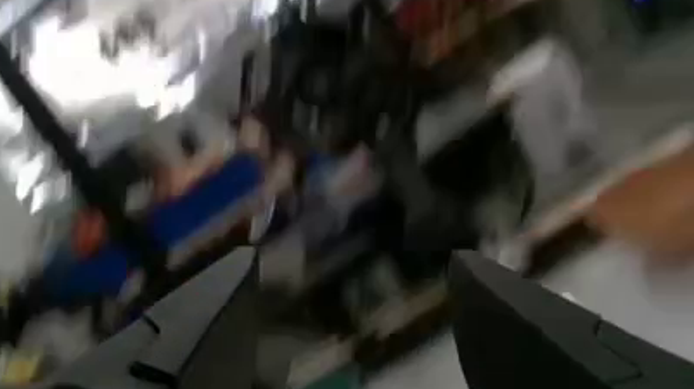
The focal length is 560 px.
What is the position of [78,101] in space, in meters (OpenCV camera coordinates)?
(-1.699, -0.590, 3.387)

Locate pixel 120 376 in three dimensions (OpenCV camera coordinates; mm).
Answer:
(-24, 20, 59)

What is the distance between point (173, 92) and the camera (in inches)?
137.84

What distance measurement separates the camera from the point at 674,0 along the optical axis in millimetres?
3358

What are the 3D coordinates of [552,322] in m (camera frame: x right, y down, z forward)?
(0.027, 0.017, 0.076)

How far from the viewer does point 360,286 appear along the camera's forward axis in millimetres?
1035

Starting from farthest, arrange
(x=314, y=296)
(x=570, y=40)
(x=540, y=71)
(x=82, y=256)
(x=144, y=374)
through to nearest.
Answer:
(x=570, y=40), (x=540, y=71), (x=82, y=256), (x=314, y=296), (x=144, y=374)

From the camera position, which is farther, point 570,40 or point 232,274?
point 570,40

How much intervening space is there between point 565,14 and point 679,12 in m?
0.614

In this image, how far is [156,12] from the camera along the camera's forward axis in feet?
11.150

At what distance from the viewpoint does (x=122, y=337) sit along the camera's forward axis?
6.9cm

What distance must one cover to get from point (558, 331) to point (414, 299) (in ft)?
2.596

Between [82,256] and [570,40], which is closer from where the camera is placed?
[82,256]

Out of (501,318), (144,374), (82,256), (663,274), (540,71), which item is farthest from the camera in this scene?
(540,71)

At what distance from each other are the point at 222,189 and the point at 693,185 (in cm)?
179.8

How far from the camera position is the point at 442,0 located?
11.867ft

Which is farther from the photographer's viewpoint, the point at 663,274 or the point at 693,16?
the point at 693,16

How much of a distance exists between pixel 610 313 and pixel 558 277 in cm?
10.8

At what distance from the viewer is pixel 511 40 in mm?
3503

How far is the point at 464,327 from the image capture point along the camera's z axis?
97mm

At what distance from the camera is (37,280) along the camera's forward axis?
2.148 meters

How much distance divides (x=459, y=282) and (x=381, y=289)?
0.872 metres

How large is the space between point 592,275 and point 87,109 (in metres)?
3.413
